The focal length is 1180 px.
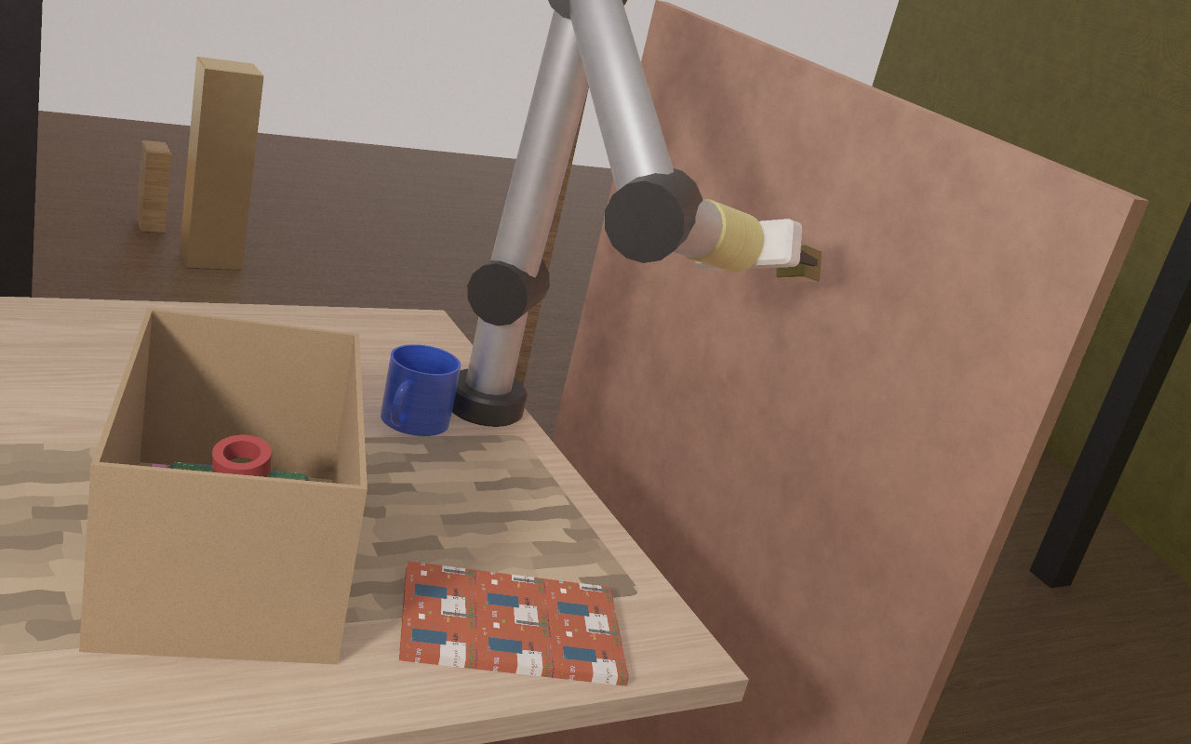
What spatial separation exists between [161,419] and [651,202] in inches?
21.00

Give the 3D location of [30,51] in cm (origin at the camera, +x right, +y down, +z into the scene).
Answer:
(-121.8, -69.1, 253.4)

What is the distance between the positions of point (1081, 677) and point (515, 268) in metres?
2.06

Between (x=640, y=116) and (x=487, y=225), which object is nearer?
(x=640, y=116)

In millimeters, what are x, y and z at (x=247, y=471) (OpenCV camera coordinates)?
(-303, 87, 1023)

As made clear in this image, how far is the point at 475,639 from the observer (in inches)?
40.72

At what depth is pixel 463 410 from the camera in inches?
56.19

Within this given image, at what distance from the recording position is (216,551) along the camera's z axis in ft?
2.98

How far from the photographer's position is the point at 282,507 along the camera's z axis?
0.90 m

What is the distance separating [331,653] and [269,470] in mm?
179

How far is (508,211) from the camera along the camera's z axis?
1354 millimetres

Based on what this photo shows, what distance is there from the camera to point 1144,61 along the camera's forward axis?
3.85 m

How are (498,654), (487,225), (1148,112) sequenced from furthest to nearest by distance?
1. (487,225)
2. (1148,112)
3. (498,654)

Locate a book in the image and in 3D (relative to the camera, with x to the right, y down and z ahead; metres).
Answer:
(511, 624), at (-0.076, 0.229, 1.065)

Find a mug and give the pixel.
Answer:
(420, 391)

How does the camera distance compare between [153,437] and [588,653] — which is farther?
[153,437]

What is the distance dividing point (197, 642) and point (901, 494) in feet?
2.36

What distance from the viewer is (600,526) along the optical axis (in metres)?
1.28

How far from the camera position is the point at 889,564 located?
126.5 centimetres
